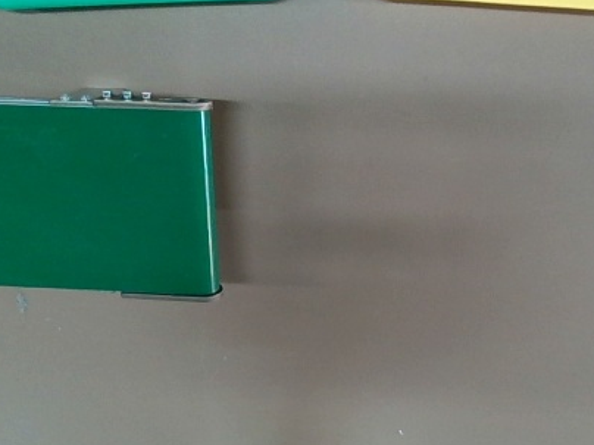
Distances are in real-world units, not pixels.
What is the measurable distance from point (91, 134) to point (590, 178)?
0.401 metres

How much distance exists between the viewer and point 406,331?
543 mm

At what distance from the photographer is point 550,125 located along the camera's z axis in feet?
1.503

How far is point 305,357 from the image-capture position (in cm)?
56.8

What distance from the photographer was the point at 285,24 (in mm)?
456

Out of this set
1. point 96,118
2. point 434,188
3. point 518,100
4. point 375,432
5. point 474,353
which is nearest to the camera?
point 96,118

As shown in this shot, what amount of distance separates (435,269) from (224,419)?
0.929 feet

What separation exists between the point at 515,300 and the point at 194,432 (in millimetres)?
370

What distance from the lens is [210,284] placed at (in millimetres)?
470

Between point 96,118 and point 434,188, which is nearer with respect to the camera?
point 96,118

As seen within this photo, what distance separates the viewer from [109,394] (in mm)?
611

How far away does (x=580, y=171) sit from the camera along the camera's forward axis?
469mm

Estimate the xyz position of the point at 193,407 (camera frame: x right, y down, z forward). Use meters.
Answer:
(-0.111, 0.199, 0.606)

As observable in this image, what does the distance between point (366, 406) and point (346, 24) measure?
37.2cm

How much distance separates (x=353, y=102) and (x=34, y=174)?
0.830 feet

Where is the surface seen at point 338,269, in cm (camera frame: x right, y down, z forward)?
(4.0, 4.4, 52.7)

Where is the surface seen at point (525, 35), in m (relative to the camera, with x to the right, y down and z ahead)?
(0.176, -0.144, 0.437)

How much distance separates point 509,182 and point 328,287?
0.616ft

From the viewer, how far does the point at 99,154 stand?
43.7cm

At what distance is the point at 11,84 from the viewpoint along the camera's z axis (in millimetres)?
498

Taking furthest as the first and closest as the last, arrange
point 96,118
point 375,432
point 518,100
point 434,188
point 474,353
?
point 375,432
point 474,353
point 434,188
point 518,100
point 96,118

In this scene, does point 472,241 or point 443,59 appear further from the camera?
point 472,241
